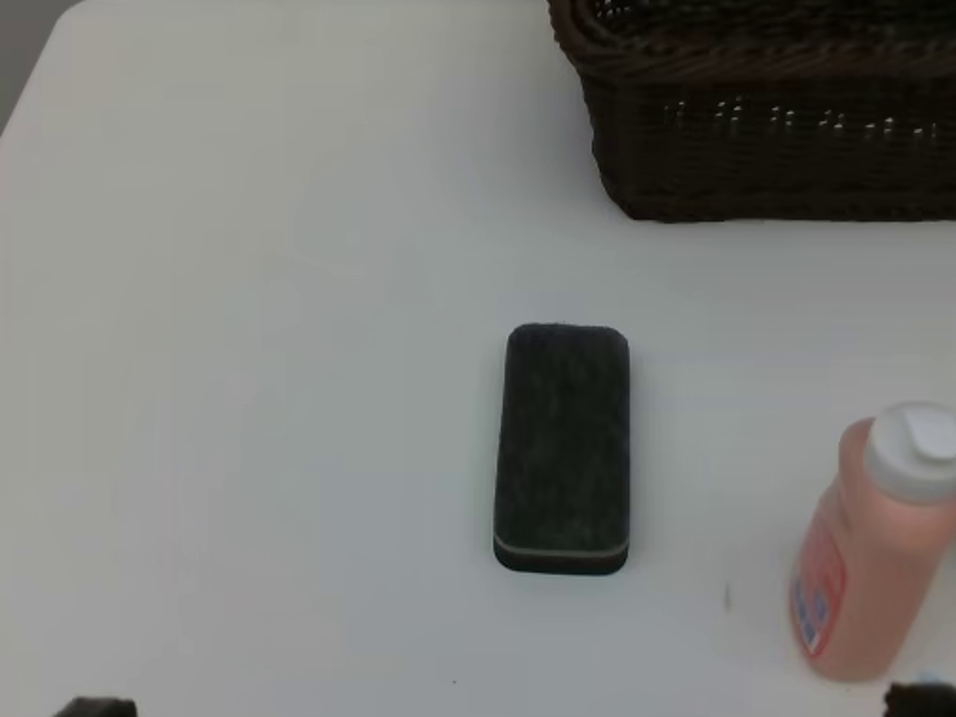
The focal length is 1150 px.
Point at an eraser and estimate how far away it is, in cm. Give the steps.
Position in the image: (566, 448)
Edges: (499, 447), (628, 451)
Apparent size = √((628 − 499)² + (451 − 447)²) = 129 px
Physical size ≈ 4.9 cm
Distance from the camera = focal length × physical size / apparent size = 1150 × 4.9 / 129 = 43.7 cm
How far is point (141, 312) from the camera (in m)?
0.52
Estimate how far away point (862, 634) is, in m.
0.37
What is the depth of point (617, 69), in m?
0.46
